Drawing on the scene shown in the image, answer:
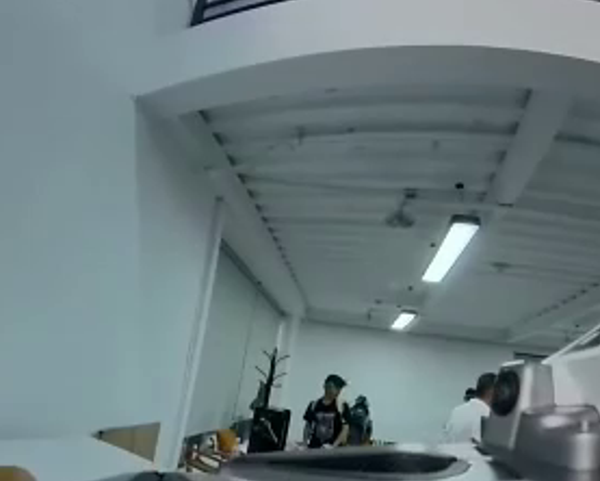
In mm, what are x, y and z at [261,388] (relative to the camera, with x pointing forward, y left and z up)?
(3130, 317, -1484)

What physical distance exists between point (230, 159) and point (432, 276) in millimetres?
1949

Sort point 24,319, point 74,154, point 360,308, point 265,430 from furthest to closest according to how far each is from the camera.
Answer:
point 360,308 > point 265,430 > point 74,154 > point 24,319

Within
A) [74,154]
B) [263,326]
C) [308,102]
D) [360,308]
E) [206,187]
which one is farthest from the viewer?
[360,308]

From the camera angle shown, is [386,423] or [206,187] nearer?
[206,187]

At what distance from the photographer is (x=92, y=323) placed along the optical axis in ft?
3.70

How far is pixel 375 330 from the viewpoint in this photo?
4.92 meters

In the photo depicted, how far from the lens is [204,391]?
2.57 meters

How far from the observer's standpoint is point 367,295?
4678 millimetres

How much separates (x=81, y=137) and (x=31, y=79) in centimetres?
30.7

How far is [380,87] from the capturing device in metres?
1.79

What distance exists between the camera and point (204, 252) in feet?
7.40

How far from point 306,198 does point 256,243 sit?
68.6 centimetres

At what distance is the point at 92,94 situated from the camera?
3.883 ft

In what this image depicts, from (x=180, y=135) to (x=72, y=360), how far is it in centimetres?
139.5

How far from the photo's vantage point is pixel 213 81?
1464 millimetres

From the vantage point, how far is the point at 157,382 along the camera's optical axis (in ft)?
5.30

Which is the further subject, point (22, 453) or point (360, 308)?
point (360, 308)

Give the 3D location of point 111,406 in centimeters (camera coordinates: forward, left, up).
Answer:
(121.0, 83.3, -77.5)

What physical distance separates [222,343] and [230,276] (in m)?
0.66

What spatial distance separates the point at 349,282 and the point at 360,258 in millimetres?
725

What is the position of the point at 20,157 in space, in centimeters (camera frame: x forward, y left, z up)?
(82.7, 87.8, 33.9)

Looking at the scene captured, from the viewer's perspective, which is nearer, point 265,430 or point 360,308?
point 265,430
